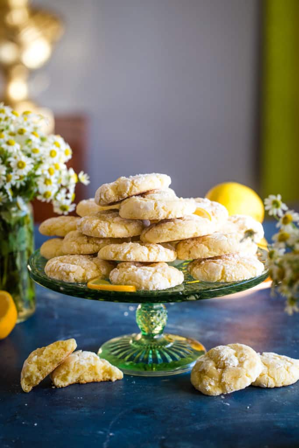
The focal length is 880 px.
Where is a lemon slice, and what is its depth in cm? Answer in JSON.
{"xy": [110, 286], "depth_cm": 77.6}
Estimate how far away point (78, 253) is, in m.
0.835
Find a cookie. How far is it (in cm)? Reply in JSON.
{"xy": [213, 246], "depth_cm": 80.5}
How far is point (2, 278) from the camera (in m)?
0.959
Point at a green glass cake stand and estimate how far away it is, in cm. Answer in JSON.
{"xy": [148, 320], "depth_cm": 87.4}
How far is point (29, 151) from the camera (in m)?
0.939
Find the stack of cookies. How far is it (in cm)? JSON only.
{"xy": [149, 237], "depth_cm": 80.8}
